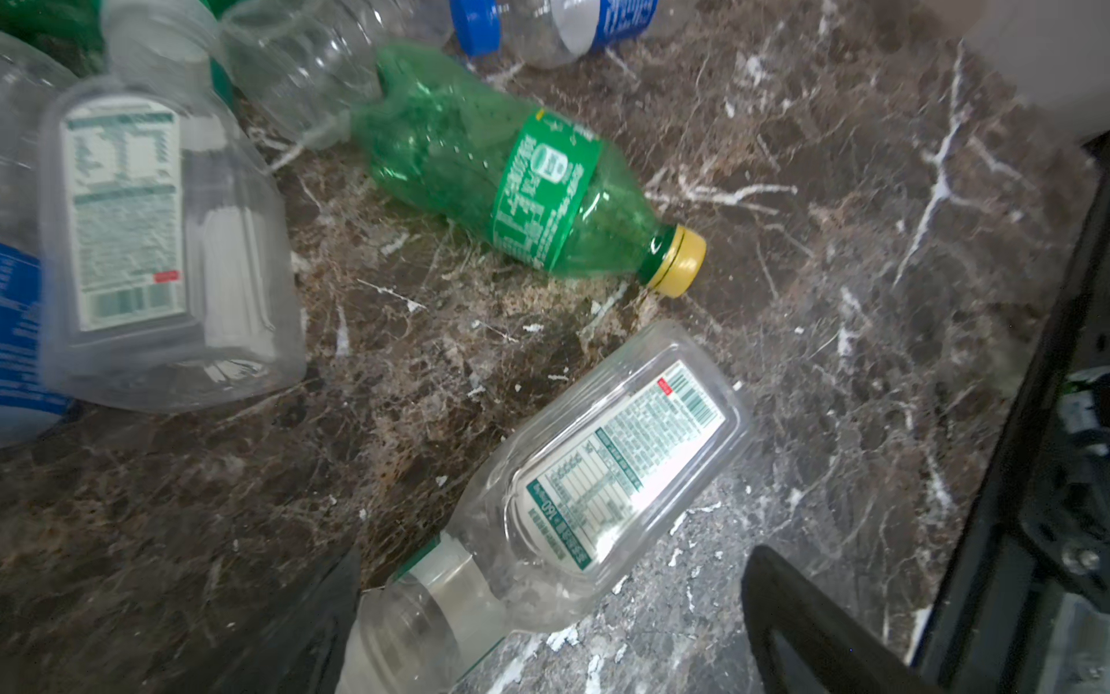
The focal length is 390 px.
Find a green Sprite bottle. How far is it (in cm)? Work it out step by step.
Location: (476, 155)
Endpoints: (375, 102), (697, 270)
Apparent size = √((697 − 375)² + (270 − 102)²) = 363 px
Real size ≈ 15.3 cm
Depth = focal length × real size / apparent size = 390 × 15.3 / 363 = 16.4 cm
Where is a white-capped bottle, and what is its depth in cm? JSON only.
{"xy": [587, 483], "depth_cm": 12.5}
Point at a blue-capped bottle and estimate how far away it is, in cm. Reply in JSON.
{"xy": [549, 32], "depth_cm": 21.4}
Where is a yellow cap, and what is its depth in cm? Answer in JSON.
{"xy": [680, 266], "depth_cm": 17.5}
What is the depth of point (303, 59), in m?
0.161
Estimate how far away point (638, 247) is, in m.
0.176
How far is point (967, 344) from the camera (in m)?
0.251
